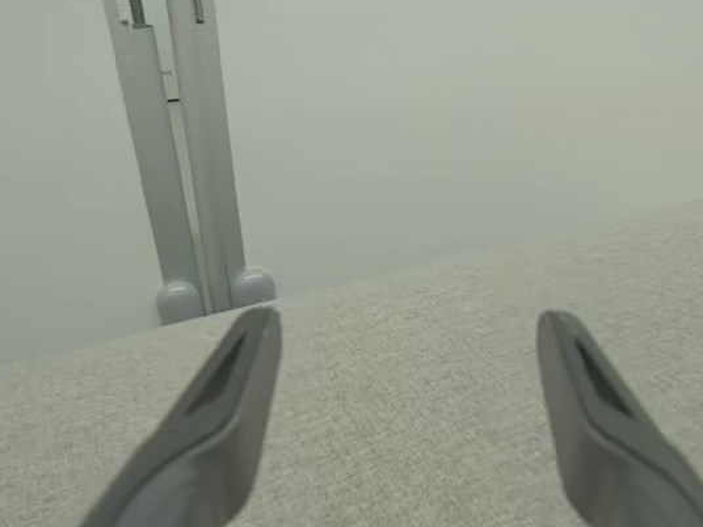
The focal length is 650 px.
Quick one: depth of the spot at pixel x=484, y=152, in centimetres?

I'd say 67.4 cm.

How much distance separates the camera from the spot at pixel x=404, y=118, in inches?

The depth is 24.5 in.

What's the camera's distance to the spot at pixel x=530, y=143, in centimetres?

69.1 cm or so.

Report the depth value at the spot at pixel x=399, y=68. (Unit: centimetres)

It's about 59.9 cm away.

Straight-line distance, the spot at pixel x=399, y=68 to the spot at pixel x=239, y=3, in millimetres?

roughly 154 mm

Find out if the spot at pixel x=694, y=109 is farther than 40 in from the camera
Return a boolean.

false

